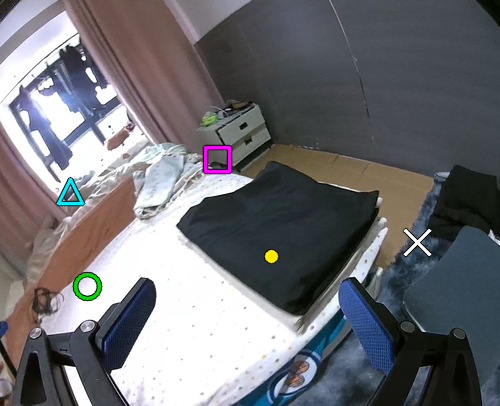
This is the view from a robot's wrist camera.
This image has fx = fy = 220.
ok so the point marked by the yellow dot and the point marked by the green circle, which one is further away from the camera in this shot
Between the point marked by the yellow dot and the point marked by the green circle, the object deeper in the scene is the point marked by the green circle.
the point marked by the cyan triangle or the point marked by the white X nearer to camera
For the point marked by the cyan triangle versus the point marked by the white X, closer to the camera is the point marked by the white X.
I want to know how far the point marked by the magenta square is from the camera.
From the look of it, the point marked by the magenta square is 179.2cm from the camera.
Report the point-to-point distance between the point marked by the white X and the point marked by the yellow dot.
Measured in 3D, the distance from the point marked by the white X to the point marked by the yellow dot is 74.0cm.
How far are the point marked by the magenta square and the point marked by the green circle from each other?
distance from the point marked by the magenta square to the point marked by the green circle is roughly 137.2cm
